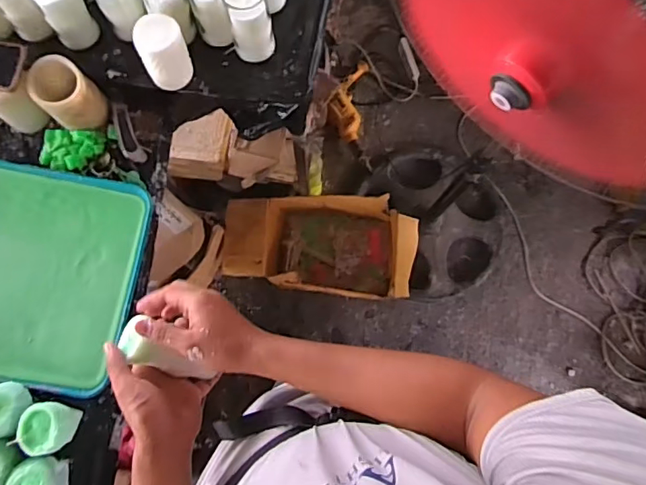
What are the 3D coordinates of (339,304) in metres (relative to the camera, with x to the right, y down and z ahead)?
(0.048, 0.179, 1.499)

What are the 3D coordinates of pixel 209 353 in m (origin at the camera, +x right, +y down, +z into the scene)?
(-0.118, 0.116, 0.536)

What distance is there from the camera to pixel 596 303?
59.06 inches

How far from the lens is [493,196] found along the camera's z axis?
153.1 cm

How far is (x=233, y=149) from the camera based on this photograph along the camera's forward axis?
46.79 inches

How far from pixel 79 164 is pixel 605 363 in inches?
57.20

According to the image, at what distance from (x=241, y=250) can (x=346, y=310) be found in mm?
363

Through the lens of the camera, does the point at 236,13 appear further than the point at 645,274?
No

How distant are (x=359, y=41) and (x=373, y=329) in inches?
35.33

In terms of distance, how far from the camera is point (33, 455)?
717 millimetres

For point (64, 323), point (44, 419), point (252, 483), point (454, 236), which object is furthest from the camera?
point (454, 236)

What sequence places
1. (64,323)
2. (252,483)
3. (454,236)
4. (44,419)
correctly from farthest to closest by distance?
(454,236)
(64,323)
(44,419)
(252,483)

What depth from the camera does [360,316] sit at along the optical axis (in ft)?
4.90

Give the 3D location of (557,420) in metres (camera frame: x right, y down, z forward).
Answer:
(0.160, 0.121, 0.352)

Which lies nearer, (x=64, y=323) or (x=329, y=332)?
(x=64, y=323)

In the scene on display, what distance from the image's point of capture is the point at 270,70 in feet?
2.80

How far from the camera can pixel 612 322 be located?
4.905 feet

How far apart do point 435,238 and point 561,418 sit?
1128mm

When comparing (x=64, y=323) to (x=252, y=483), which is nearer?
(x=252, y=483)

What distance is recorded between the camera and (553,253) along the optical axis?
153.0cm

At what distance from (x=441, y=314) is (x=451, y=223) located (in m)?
0.26

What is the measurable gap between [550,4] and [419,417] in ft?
1.42

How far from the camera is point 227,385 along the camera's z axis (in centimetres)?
144.8
